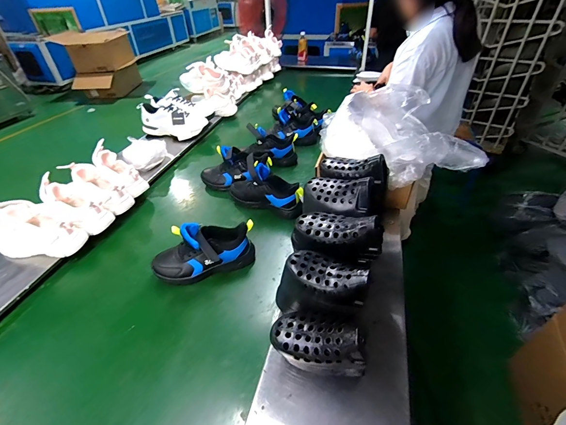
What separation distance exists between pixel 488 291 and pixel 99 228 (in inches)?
66.64

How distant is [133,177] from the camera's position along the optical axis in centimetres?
86.0

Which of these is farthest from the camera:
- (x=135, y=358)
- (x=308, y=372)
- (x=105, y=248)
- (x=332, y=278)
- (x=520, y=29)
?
(x=520, y=29)

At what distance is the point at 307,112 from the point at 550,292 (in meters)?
1.233

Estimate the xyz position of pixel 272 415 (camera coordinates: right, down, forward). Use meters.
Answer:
(-0.016, 0.313, 0.442)

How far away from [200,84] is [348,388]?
1.396 metres

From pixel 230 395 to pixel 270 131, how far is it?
970 millimetres

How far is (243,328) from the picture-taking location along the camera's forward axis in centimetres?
59.5

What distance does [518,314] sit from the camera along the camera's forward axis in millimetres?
1285

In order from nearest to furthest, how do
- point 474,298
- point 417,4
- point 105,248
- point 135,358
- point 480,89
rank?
point 135,358 < point 105,248 < point 417,4 < point 474,298 < point 480,89

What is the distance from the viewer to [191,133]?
1185mm

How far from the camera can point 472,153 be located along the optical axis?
71.7 cm

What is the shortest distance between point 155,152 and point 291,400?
35.28 inches

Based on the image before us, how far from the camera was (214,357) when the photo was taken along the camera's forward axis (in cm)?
55.5

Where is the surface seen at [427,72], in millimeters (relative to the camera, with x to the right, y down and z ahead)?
(543, -529, 1080)

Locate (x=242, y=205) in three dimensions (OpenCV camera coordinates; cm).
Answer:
(-13.0, -2.1, 91.0)

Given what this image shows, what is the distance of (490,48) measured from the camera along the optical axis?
194.2 centimetres

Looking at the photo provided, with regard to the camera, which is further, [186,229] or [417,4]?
[417,4]

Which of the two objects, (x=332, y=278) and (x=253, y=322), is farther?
(x=253, y=322)

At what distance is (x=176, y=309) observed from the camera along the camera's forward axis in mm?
619

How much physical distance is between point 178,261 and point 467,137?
2.008m

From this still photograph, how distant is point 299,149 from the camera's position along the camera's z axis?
1163 millimetres

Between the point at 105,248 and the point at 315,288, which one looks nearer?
the point at 315,288
